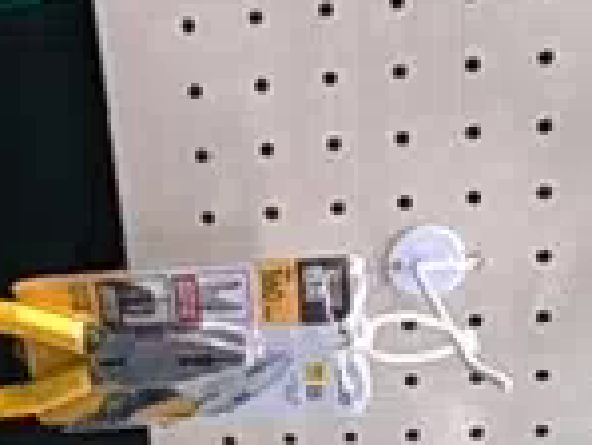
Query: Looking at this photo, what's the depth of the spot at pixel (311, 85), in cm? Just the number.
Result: 38.3
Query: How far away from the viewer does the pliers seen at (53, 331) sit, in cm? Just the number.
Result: 33.0
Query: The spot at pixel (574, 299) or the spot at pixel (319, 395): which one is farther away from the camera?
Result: spot at pixel (574, 299)
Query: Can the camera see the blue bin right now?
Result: Nope
